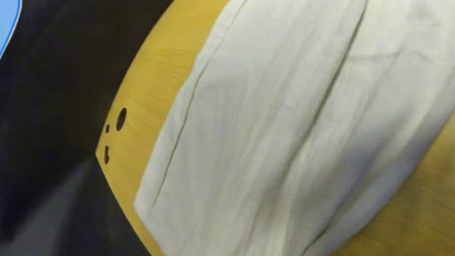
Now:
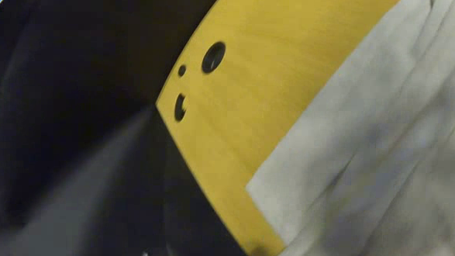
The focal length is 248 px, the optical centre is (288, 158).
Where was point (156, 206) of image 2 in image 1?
[104, 225]
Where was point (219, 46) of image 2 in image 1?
[124, 111]
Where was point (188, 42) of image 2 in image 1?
[112, 105]
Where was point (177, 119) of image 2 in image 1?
[106, 162]
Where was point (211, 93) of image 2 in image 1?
[121, 146]
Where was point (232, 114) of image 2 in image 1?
[127, 154]
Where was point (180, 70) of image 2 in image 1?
[107, 128]
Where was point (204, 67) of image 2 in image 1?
[117, 127]
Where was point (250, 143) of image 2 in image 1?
[132, 168]
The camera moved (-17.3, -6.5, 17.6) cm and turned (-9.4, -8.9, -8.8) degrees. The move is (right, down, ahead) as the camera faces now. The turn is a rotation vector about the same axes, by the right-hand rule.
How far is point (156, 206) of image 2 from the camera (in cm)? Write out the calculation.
In image 1: (104, 225)
Lens distortion: too large to triangulate
Estimated depth ≈ 43.3 cm
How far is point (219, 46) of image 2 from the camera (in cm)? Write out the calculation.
In image 1: (124, 111)
Lens distortion: too large to triangulate
Estimated depth ≈ 31.1 cm
